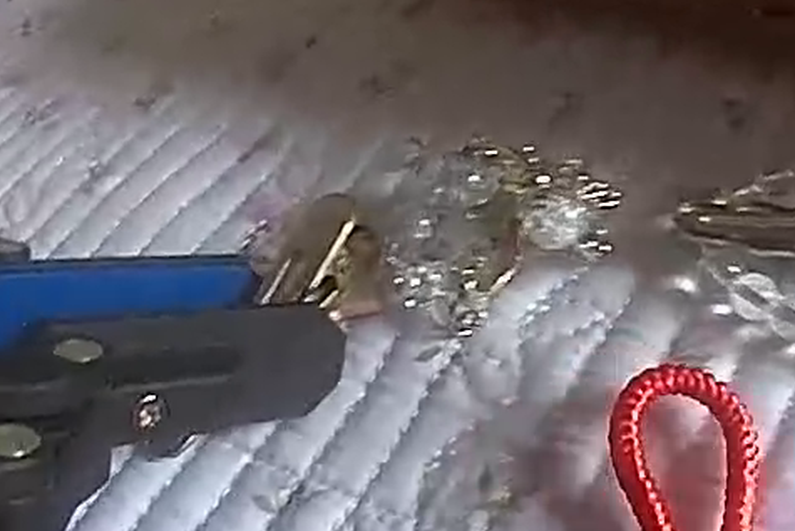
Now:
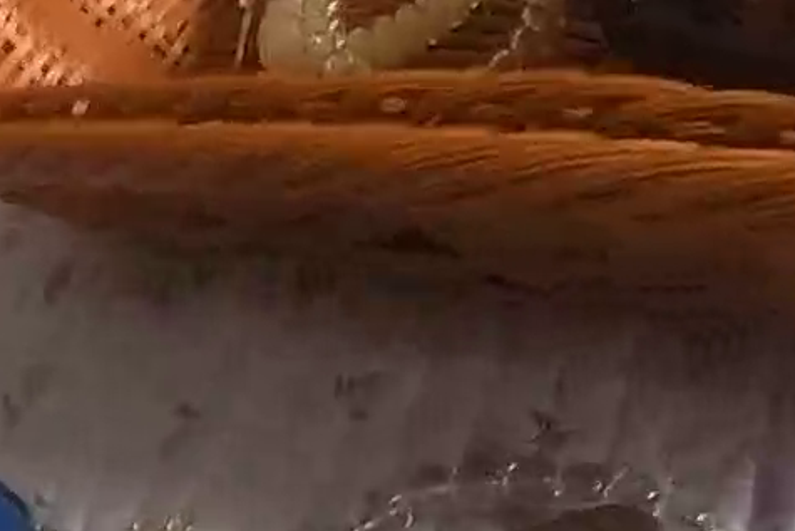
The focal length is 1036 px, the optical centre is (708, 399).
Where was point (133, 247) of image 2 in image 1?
out of view
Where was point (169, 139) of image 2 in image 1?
out of view
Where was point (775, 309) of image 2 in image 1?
out of view
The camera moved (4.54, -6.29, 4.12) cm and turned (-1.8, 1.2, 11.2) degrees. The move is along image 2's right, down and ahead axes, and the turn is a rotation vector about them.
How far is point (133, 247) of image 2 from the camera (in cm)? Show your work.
Match in image 1: out of view, so can't triangulate
Depth ~ 19.0 cm
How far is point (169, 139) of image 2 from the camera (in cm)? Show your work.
Match in image 1: out of view, so can't triangulate
Depth ~ 11.1 cm
